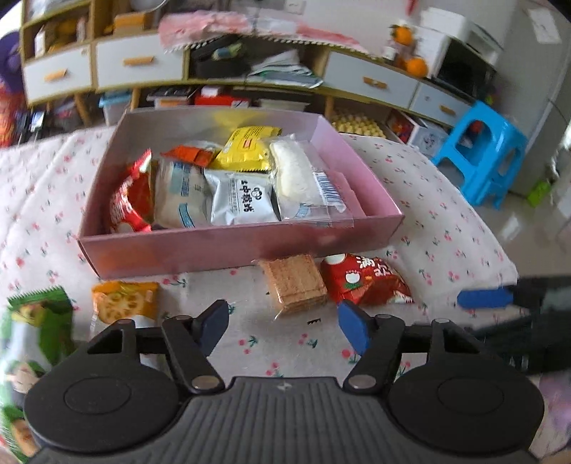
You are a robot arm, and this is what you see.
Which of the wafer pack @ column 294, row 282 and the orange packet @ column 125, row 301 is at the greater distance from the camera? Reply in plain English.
Of the wafer pack @ column 294, row 282 and the orange packet @ column 125, row 301, the one sitting further away is the wafer pack.
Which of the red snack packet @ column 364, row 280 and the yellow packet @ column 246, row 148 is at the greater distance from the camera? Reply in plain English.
Of the red snack packet @ column 364, row 280 and the yellow packet @ column 246, row 148, the one sitting further away is the yellow packet.
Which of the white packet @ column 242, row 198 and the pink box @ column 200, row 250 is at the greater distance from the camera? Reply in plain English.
Of the white packet @ column 242, row 198 and the pink box @ column 200, row 250, the one sitting further away is the white packet.
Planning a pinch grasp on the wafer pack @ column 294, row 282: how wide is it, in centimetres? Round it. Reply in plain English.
A grasp on the wafer pack @ column 294, row 282 requires a jaw opening of about 4 centimetres.
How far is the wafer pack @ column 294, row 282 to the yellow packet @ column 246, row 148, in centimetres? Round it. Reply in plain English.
The straight-line distance between the wafer pack @ column 294, row 282 and the yellow packet @ column 246, row 148 is 15 centimetres.
